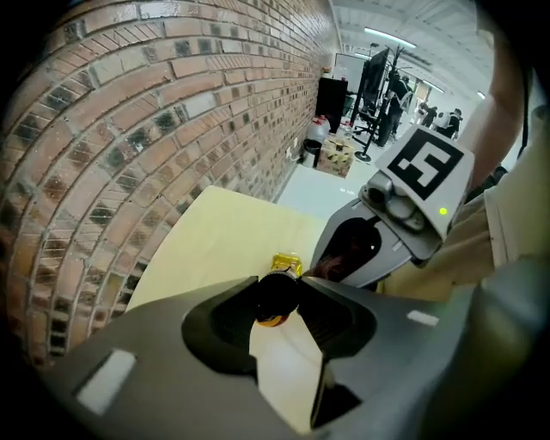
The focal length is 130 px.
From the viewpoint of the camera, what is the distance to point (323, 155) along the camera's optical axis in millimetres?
1398

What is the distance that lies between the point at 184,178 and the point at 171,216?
0.127m

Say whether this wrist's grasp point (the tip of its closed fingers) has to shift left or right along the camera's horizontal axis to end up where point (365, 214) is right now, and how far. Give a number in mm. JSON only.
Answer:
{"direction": "right", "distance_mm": 93}

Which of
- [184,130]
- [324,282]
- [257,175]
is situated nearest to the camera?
[324,282]

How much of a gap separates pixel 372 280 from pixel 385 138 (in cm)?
309.3

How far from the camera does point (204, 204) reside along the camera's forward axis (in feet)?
1.298

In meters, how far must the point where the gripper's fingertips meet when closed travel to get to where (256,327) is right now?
0.211

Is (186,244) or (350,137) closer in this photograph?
(186,244)

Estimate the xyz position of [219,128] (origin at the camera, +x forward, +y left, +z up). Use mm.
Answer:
(392, 202, 312)

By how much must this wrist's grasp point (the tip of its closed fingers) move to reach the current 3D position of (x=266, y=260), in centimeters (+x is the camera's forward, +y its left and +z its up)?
(18.3, 2.9, -5.3)

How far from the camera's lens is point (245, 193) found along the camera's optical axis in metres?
0.721

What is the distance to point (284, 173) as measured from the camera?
48.94 inches

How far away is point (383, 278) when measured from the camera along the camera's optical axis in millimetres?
92

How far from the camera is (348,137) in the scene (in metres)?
1.559

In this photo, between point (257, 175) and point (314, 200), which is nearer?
point (257, 175)

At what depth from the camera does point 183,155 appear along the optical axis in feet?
1.025

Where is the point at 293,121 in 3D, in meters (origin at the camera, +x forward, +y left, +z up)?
(1.005, -0.157, 0.839)

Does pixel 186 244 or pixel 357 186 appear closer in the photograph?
pixel 186 244

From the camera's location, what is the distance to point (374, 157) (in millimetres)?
1774

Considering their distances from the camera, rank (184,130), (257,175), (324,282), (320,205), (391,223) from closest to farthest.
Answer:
(324,282), (391,223), (184,130), (257,175), (320,205)

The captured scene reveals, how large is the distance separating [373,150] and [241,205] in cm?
267.5

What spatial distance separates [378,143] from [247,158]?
9.216 feet

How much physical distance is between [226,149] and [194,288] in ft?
1.600

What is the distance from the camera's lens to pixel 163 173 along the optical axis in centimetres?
27.6

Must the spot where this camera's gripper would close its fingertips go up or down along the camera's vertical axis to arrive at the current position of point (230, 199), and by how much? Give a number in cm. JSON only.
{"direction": "up", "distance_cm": 10.4}

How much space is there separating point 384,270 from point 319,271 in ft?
0.207

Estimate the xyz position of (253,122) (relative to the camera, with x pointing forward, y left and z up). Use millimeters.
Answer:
(551, 107, 456)
